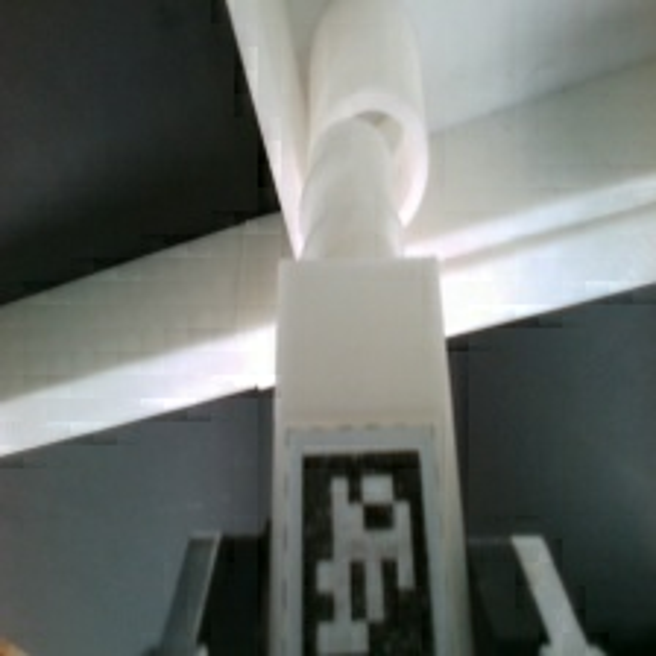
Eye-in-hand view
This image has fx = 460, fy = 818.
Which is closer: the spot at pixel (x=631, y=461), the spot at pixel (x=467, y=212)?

Pretty sure it's the spot at pixel (x=467, y=212).

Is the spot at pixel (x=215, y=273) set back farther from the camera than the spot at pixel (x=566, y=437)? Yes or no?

no

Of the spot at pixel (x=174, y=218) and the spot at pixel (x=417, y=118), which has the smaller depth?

Should be the spot at pixel (x=417, y=118).

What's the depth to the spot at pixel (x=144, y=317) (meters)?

I'd say 0.173 m.

